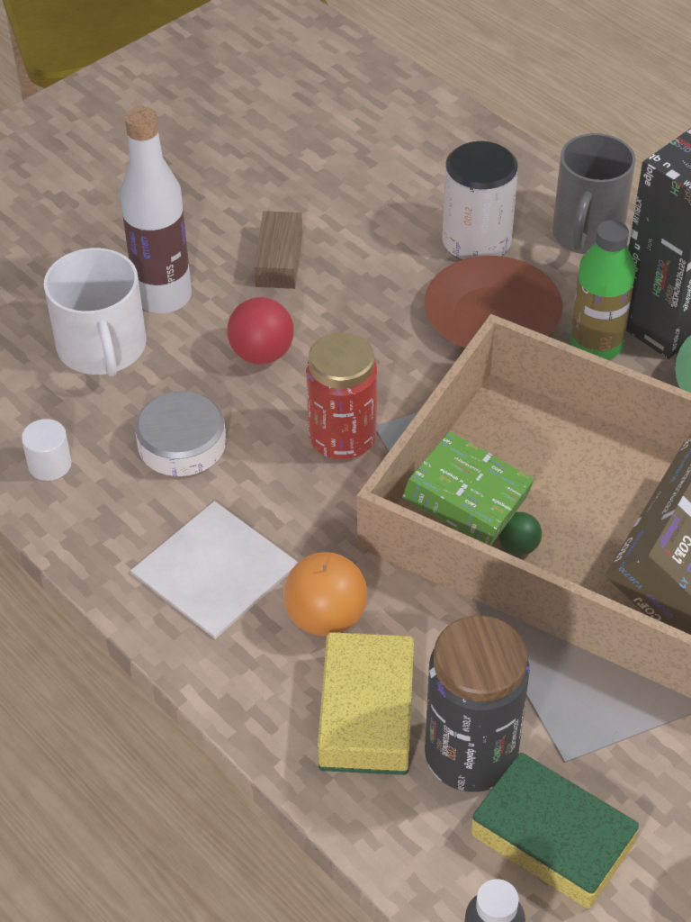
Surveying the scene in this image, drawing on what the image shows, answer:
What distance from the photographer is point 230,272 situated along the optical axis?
1.810 m

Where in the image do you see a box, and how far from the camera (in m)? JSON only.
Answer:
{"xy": [468, 488], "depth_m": 1.521}

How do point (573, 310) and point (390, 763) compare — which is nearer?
point (390, 763)

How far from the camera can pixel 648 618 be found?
4.695 ft

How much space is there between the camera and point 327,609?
1.465m

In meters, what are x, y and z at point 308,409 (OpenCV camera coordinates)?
(-0.035, -0.049, 1.618)

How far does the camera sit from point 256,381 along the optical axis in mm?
1709

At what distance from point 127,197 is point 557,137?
1462 mm

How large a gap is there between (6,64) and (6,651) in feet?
4.217

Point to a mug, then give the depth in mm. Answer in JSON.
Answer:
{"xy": [591, 195], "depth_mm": 1757}

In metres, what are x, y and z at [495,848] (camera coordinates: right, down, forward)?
(0.120, 0.310, 1.374)

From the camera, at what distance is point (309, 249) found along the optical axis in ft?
6.009

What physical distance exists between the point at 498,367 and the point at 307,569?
341mm

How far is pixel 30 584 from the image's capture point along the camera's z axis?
7.773ft

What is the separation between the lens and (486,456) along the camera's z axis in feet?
5.097

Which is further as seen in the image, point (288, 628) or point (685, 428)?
point (685, 428)

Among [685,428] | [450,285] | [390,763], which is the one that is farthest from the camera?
[450,285]

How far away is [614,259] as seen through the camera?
1630 mm

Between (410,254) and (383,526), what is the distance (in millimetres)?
408
